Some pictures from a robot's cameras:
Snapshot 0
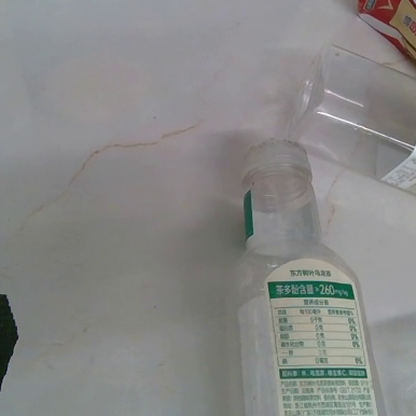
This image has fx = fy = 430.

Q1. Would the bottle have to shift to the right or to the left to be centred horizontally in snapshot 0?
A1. left

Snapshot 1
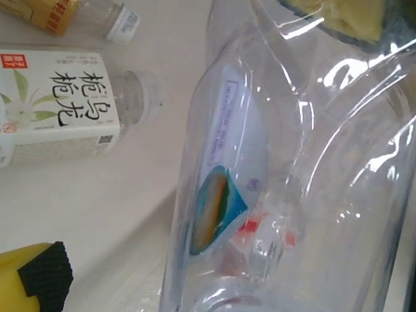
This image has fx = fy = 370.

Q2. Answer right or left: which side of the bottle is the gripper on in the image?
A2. right

